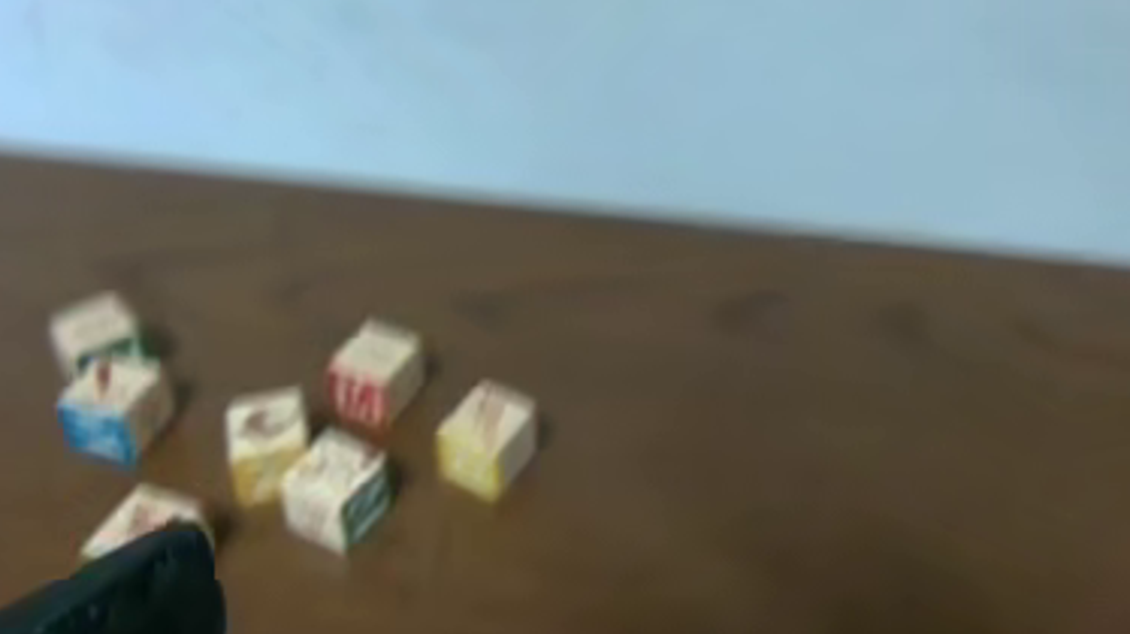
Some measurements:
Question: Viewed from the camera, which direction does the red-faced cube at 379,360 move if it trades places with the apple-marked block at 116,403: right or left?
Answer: left

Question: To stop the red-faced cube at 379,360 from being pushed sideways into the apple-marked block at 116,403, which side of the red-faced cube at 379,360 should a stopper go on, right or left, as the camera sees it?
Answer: left

